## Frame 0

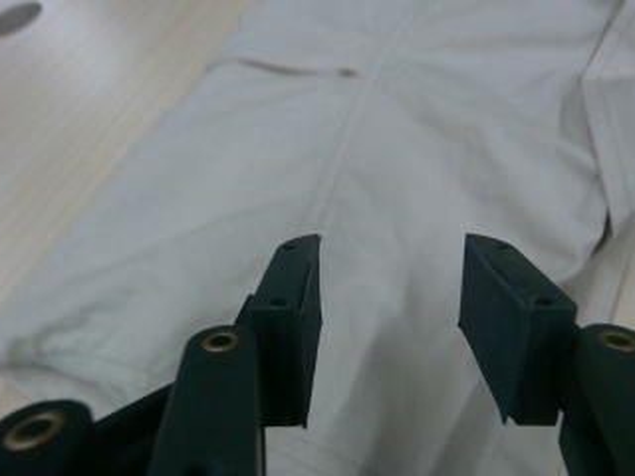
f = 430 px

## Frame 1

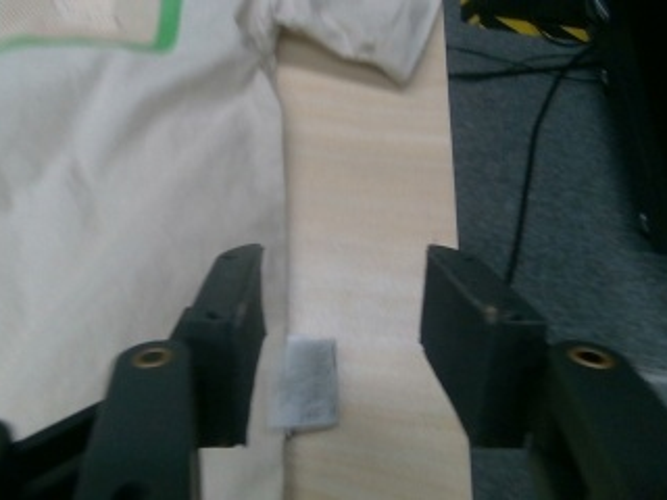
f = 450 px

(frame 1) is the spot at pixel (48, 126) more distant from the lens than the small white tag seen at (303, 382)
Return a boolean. true
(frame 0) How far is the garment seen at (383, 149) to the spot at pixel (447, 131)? approximately 31 millimetres
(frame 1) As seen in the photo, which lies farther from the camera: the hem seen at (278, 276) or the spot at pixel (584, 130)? the spot at pixel (584, 130)
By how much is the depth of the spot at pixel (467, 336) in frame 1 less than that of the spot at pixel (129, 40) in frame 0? 233 millimetres
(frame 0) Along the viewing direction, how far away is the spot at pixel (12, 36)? approximately 357 millimetres
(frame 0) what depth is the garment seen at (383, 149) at approximately 201 millimetres
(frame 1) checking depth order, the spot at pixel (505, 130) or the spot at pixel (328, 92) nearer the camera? the spot at pixel (328, 92)
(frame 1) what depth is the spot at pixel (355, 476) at approximately 137 millimetres
